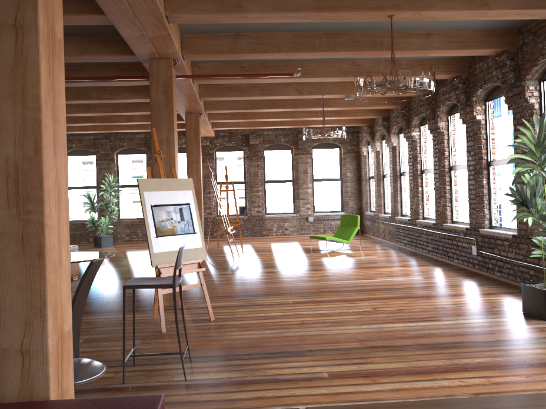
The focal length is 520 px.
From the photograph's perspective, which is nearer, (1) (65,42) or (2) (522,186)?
(2) (522,186)

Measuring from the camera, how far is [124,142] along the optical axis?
15.4 m

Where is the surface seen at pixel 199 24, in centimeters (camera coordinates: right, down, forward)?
(-88, -213, 612)

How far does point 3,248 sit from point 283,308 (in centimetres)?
439

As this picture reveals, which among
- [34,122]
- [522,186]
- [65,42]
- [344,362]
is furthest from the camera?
[65,42]

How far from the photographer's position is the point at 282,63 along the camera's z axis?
26.2 feet

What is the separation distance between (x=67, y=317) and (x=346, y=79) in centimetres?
673

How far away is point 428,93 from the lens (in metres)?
5.38

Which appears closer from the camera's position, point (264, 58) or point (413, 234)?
point (264, 58)

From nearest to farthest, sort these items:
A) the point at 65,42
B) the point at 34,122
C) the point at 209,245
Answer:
1. the point at 34,122
2. the point at 65,42
3. the point at 209,245

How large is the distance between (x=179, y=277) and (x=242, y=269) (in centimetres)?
528

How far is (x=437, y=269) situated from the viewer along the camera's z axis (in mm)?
8682

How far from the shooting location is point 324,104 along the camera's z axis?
36.0 ft

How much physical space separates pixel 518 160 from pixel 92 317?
195 inches

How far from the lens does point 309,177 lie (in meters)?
15.9

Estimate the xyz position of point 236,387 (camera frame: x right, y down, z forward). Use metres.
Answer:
(-0.26, 1.29, 3.72)

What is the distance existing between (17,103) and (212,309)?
4492mm

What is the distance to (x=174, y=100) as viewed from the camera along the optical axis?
21.4 ft

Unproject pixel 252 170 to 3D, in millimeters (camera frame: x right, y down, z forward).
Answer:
(-613, -1025, 15736)

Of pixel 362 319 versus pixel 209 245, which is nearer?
pixel 362 319

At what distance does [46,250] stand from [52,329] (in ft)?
1.08

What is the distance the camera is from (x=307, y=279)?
8134mm

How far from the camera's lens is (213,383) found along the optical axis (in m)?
3.82
